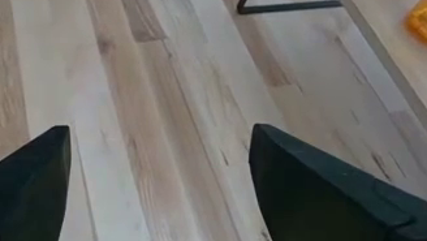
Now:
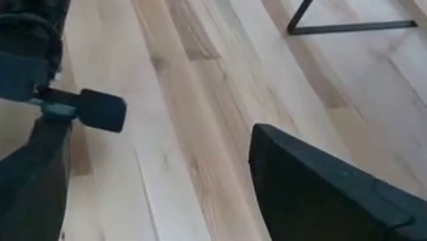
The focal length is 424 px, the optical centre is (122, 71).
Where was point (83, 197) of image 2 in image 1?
hidden
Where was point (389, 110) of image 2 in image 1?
[331, 86]
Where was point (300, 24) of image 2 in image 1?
[248, 3]
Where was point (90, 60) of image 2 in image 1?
[36, 42]
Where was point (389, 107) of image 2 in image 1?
[331, 84]
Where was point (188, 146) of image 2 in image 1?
[127, 125]
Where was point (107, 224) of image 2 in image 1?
hidden
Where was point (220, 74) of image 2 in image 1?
[165, 55]
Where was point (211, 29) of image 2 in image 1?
[160, 10]
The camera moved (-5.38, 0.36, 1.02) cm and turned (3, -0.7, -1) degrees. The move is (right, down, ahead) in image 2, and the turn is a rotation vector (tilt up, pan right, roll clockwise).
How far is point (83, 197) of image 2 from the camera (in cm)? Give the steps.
Same point in image 1: hidden, so can't triangulate
Depth by eye: about 36.1 cm
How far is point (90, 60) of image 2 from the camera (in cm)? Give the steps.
Same point in image 1: (36, 42)
Lens distortion: small
With the camera's turn undone = (36, 42) rotated by (-3, 0.7, 1) degrees = (42, 63)
Disparity in x = 42 - 90 = -48 px
Pixels from centre = 42 - 122 = -80 px
Depth = (focal length * move right - pixels from centre * move ahead) / disparity = (424 * (-5.38) - (-80) * 1.02) / (-48) = (-2281.12 - (-81.6)) / (-48) = -2199.52 / (-48) = 45.8 cm
